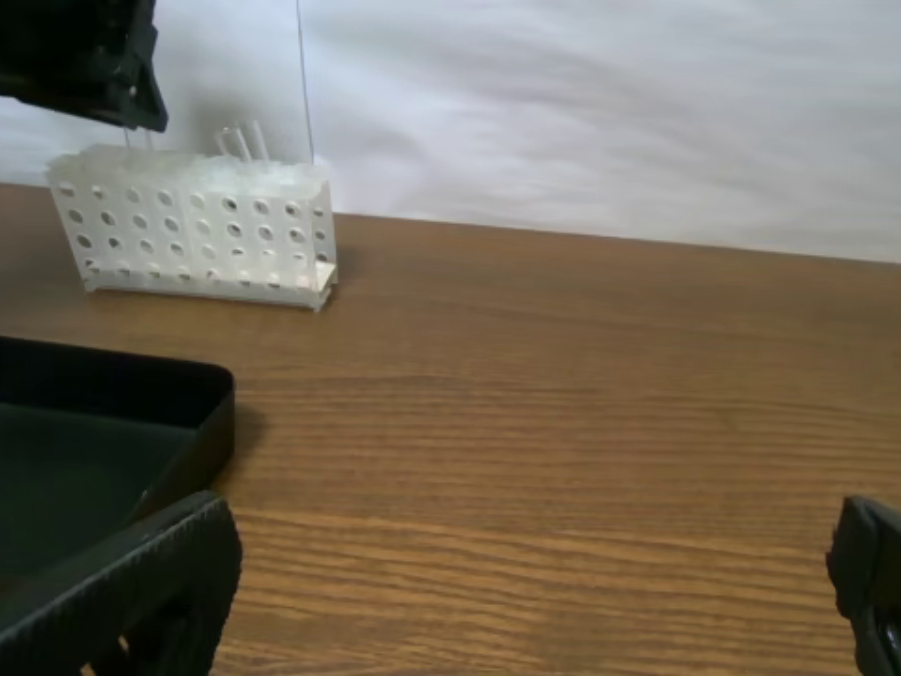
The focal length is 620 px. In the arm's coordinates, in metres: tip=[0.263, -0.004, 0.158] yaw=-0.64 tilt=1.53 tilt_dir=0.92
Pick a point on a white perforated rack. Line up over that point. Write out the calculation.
White perforated rack: at (186, 224)
Where the gripper would land: below the image
Gap right in the image ≈ -0.242 m
Gap up in the image ≈ 0.341 m
Image right, in the arm's axes = (cos(yaw), sin(yaw)) = (cos(-0.64), sin(-0.64)) = (0.802, -0.597)
Image up, in the arm's axes = (-sin(yaw), cos(yaw)) = (0.597, 0.802)
Move = gap right × image right + gap up × image up = -0.242 × (0.802, -0.597) + 0.341 × (0.597, 0.802) = (0.009, 0.418) m
Target = tip + move = (0.263, -0.004) + (0.009, 0.418) = (0.272, 0.414) m
Distance to move = √(0.009² + 0.418²) = 0.418 m
Lined up already (within 0.02 m)? 0.418 ≥ 0.02, so no
